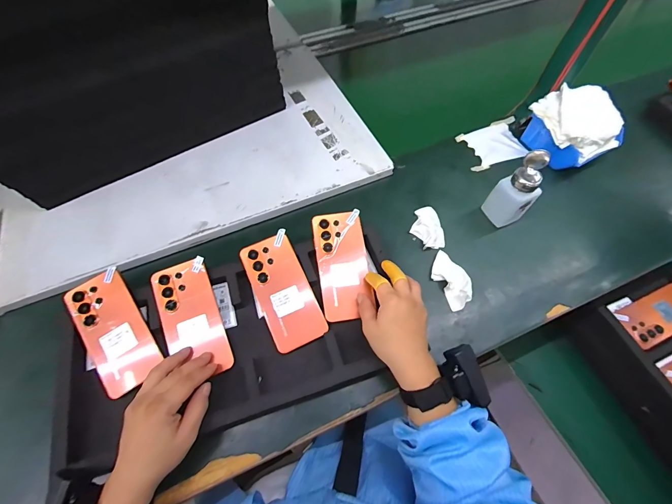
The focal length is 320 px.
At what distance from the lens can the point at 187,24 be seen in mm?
560

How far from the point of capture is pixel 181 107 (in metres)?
0.63

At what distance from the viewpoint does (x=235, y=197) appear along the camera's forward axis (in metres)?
0.57

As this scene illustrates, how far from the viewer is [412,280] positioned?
0.46m

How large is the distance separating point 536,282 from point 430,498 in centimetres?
36.2

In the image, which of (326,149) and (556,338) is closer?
(326,149)

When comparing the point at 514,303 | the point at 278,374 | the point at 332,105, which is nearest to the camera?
the point at 278,374

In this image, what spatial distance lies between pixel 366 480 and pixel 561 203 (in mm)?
578

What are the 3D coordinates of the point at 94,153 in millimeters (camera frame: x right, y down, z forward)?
(-405, -165, 534)

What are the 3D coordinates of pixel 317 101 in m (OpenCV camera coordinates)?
(-0.040, -0.330, 0.698)

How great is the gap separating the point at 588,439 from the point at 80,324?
0.93 m

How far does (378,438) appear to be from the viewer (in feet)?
1.75

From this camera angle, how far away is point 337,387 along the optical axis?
420 mm

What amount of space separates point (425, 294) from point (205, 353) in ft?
1.10

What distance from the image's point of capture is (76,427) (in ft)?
1.25

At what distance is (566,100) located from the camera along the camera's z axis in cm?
56.7

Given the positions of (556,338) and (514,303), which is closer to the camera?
(514,303)

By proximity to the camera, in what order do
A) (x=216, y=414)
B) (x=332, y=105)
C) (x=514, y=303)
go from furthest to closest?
(x=332, y=105) > (x=514, y=303) > (x=216, y=414)

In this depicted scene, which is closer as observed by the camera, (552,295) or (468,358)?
(468,358)

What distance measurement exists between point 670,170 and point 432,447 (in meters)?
0.75

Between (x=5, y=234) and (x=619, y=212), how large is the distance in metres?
1.06

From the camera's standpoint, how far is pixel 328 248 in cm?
49.7

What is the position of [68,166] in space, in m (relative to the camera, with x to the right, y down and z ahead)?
(-0.432, -0.138, 0.514)
